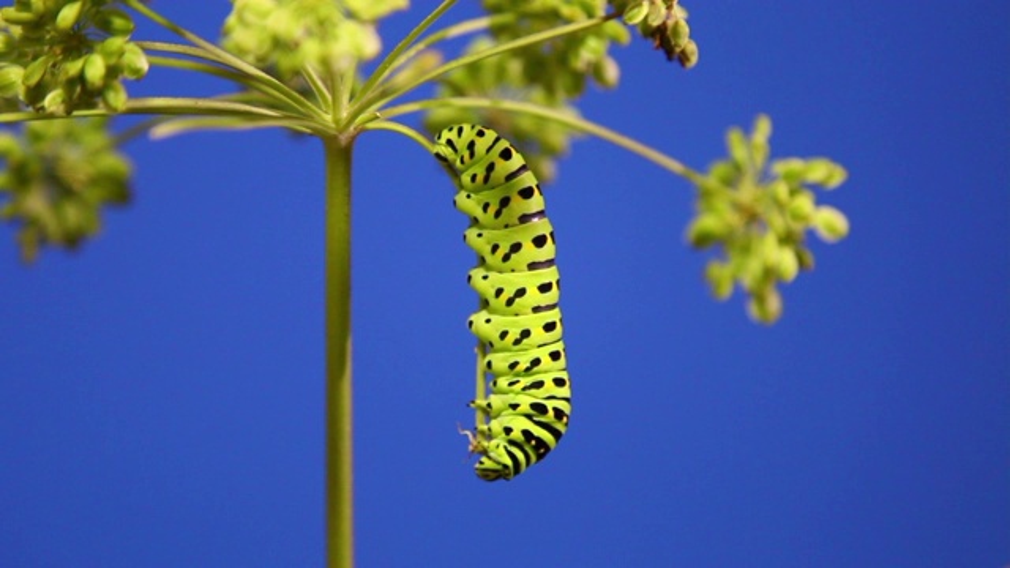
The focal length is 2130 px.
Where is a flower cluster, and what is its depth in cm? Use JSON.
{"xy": [763, 218], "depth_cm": 22.3}
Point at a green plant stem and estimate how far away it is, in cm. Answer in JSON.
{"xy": [559, 119], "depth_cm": 22.8}
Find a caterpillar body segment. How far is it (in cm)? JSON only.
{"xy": [512, 302], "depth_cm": 25.3}
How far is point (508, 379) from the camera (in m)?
0.258
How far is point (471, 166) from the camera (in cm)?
24.8
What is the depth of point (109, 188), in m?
0.288
